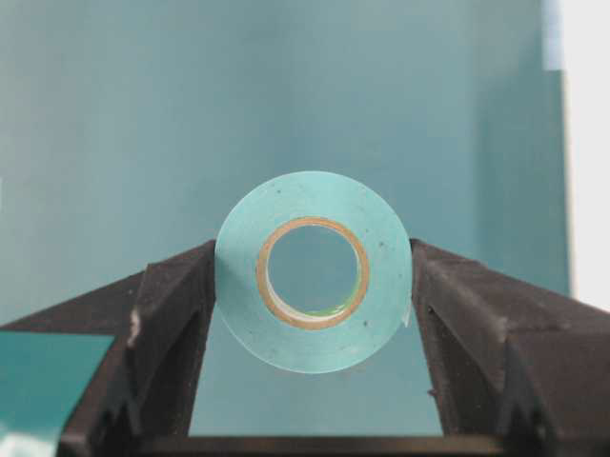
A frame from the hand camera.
What's the depth of the tape at (313,272) in this frame?

approx. 338 mm

What's the depth of the spot at pixel (294,62) in this frame?

approx. 346 mm

What's the depth of the spot at pixel (375,70) in this frame?

approx. 347 mm

What's the depth of the spot at pixel (256,47) in this frame?

approx. 347 mm

What's the depth of the spot at pixel (247,236) in this frame?

approx. 163 mm

